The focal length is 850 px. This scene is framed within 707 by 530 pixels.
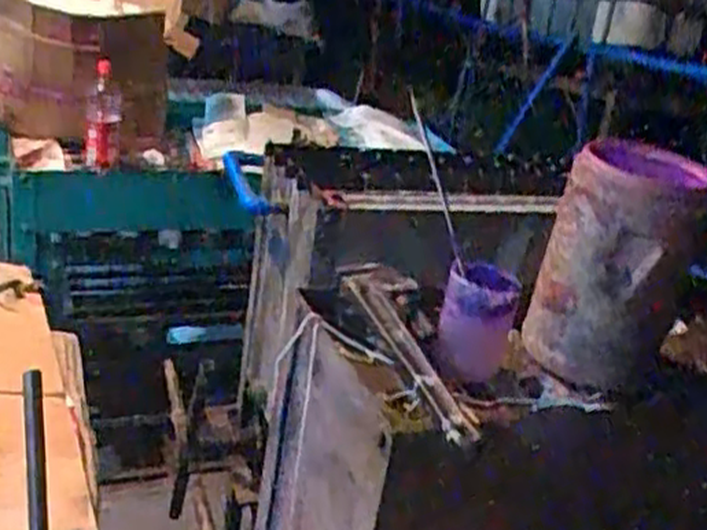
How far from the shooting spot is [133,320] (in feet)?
6.905

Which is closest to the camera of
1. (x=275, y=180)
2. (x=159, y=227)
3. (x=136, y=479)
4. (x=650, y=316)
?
(x=650, y=316)

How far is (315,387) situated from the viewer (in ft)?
2.699

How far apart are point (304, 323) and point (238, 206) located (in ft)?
3.002

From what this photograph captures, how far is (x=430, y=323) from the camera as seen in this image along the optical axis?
0.791 m

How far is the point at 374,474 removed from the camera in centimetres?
67.9

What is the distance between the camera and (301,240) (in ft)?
4.497

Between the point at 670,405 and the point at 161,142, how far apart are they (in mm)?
1342

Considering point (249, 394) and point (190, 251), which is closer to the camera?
point (249, 394)

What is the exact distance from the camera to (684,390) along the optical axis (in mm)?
852

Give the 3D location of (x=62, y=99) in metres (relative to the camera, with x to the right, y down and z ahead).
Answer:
(-0.601, -0.342, 1.780)

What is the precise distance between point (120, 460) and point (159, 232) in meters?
0.557

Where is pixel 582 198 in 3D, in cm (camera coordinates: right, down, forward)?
(21.0, -6.1, 77.8)

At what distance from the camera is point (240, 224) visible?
5.724 feet

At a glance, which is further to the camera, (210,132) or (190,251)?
(210,132)

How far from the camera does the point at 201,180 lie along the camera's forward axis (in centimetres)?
165.2

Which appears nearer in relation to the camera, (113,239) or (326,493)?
(326,493)

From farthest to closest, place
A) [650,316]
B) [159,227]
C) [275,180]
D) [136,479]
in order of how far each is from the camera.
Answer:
[136,479], [159,227], [275,180], [650,316]

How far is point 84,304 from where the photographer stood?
2.107 m

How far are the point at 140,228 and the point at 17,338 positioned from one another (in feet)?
2.664

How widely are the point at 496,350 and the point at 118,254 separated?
4.308 ft

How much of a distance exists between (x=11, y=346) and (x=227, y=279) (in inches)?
36.11

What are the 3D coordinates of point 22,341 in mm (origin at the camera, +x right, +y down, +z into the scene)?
(-402, 93, 1049)
